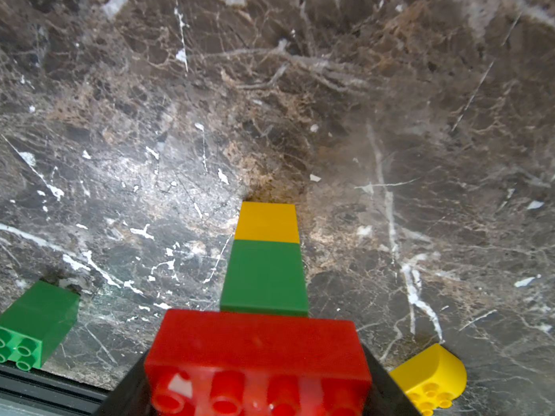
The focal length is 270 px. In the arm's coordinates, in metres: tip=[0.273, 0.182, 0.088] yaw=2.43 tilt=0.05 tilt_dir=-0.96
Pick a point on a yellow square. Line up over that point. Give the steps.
Yellow square: at (266, 221)
Spot straight below the gripper: (258, 360)
Error right in the picture ≈ 0.001 m
Error up in the picture ≈ 0.021 m
Picture right, in the arm's axes = (cos(yaw), sin(yaw)) = (cos(2.43), sin(2.43)) = (-0.757, 0.653)
Picture up, in the arm's axes = (-sin(yaw), cos(yaw)) = (-0.653, -0.757)
Move = error right × picture right + error up × picture up = 0.001 × (-0.757, 0.653) + 0.021 × (-0.653, -0.757) = (-0.014, -0.015) m
New position = tip + move = (0.273, 0.182) + (-0.014, -0.015) = (0.259, 0.167) m
Length of the move = √((-0.014)² + (-0.015)²) = 0.021 m
Already lined up (within 0.02 m)? 0.021 ≥ 0.02, so no
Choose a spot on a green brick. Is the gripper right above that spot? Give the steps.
Green brick: at (31, 327)
Spot straight below the gripper: (258, 360)
Error right in the picture ≈ -0.152 m
Error up in the picture ≈ -0.055 m, ignoring height (the point only appears above the landing spot because of the viewpoint)
Picture right, in the arm's axes = (cos(yaw), sin(yaw)) = (cos(2.43), sin(2.43)) = (-0.757, 0.653)
Picture up, in the arm's axes = (-sin(yaw), cos(yaw)) = (-0.653, -0.757)
Move = error right × picture right + error up × picture up = -0.152 × (-0.757, 0.653) + (-0.055) × (-0.653, -0.757) = (0.151, -0.058) m
New position = tip + move = (0.273, 0.182) + (0.151, -0.058) = (0.424, 0.124) m
Length of the move = √(0.151² + (-0.058)²) = 0.162 m
Lined up (within 0.02 m)? 0.162 ≥ 0.02, so no
